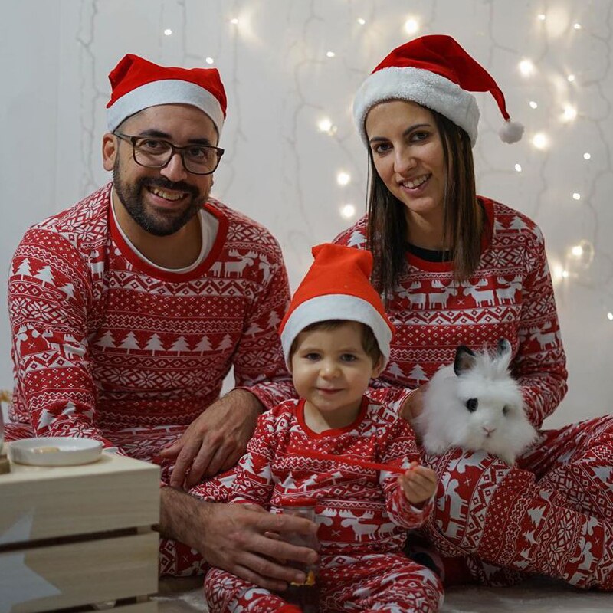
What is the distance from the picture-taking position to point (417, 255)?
217 centimetres

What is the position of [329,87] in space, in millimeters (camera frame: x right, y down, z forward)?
(82, -770, 3227)

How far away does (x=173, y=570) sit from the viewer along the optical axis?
1.90 meters

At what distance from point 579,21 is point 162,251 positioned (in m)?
1.95

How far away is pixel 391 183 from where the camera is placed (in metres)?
2.12

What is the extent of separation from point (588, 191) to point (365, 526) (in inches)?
77.9

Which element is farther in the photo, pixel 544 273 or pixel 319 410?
pixel 544 273

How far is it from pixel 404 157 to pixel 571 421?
5.35 feet

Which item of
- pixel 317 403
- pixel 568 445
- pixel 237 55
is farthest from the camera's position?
pixel 237 55

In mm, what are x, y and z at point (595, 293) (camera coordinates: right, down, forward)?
(1038, -48, 3289)

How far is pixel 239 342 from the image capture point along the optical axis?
2.22 m

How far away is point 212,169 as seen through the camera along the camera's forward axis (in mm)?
2096

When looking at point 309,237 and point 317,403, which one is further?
point 309,237

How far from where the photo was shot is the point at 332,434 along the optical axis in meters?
1.77

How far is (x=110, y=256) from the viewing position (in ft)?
6.70

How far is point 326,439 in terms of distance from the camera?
176 centimetres

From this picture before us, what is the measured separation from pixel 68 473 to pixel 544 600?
42.1 inches

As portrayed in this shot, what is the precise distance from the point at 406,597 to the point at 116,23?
7.78ft

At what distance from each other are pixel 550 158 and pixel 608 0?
0.60m

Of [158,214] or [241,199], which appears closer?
[158,214]

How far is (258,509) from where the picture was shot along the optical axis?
170cm

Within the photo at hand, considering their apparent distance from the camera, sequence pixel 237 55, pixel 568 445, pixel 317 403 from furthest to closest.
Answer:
pixel 237 55 → pixel 568 445 → pixel 317 403

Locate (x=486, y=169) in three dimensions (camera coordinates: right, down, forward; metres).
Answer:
(0.64, -0.49, 3.27)
